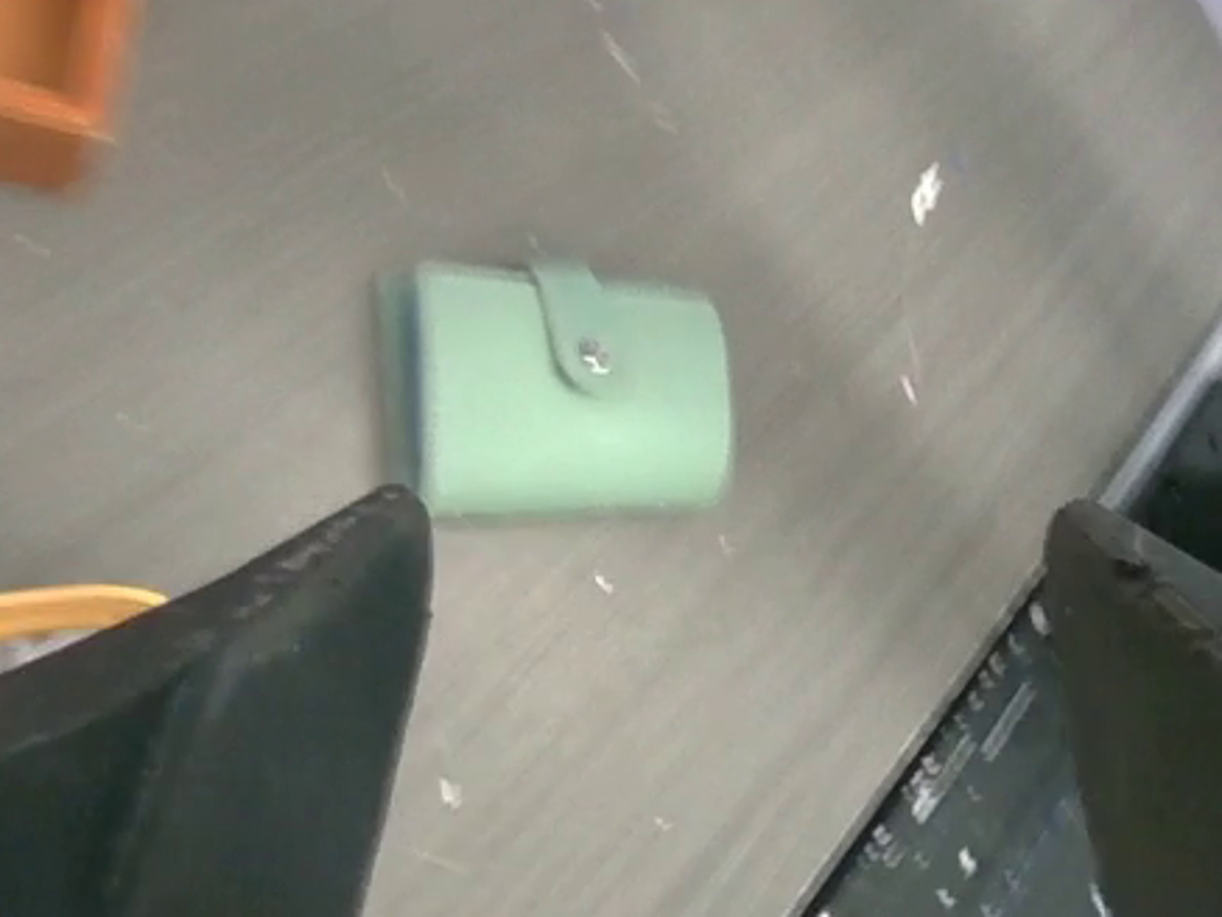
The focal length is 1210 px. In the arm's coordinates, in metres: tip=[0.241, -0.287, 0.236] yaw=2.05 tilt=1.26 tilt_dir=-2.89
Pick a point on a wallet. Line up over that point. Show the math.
Wallet: at (557, 415)
Going straight down, the gripper lands at: (268, 650)
Offset right in the image ≈ 0.070 m
Offset up in the image ≈ 0.071 m
Image right, in the arm's axes = (cos(yaw), sin(yaw)) = (cos(2.05), sin(2.05)) = (-0.461, 0.887)
Image up, in the arm's axes = (-sin(yaw), cos(yaw)) = (-0.887, -0.461)
Move = offset right × image right + offset up × image up = 0.070 × (-0.461, 0.887) + 0.071 × (-0.887, -0.461) = (-0.095, 0.029) m
New position = tip + move = (0.241, -0.287) + (-0.095, 0.029) = (0.146, -0.258) m
Distance to move = √((-0.095)² + 0.029²) = 0.099 m
Lined up to begin with (within 0.02 m)? 0.099 ≥ 0.02, so no
